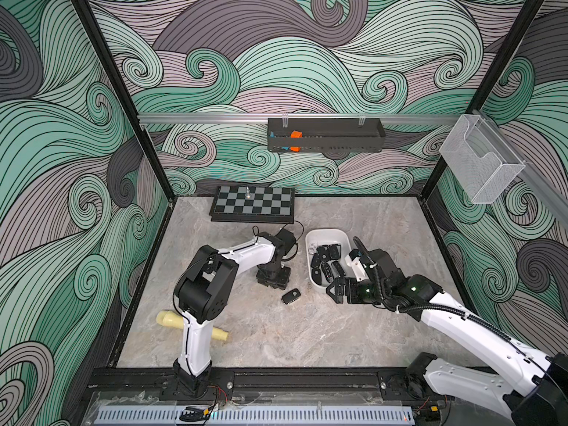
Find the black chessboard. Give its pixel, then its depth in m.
(230, 204), 1.168 m
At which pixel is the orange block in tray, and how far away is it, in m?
(294, 134), 0.880 m
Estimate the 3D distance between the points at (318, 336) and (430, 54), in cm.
94.8
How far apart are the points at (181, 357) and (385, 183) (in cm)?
105.4
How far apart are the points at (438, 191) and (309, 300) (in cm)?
75.6
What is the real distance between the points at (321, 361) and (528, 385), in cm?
50.2
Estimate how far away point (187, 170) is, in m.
1.17
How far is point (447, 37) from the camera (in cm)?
78.3
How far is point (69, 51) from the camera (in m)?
0.70
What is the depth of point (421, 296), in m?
0.53
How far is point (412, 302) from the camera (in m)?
0.53
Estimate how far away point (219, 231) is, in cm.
111.2
